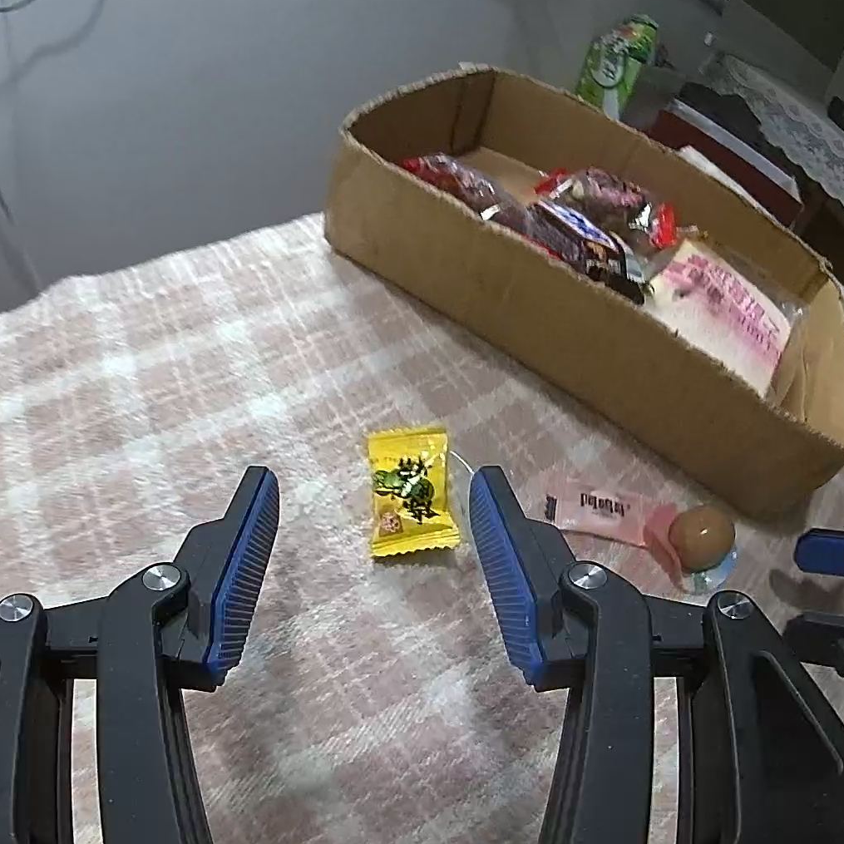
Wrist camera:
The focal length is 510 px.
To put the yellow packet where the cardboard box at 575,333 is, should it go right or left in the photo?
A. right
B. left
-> A
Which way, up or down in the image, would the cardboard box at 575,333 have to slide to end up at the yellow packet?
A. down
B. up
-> A
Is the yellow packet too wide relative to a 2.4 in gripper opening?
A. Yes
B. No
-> B
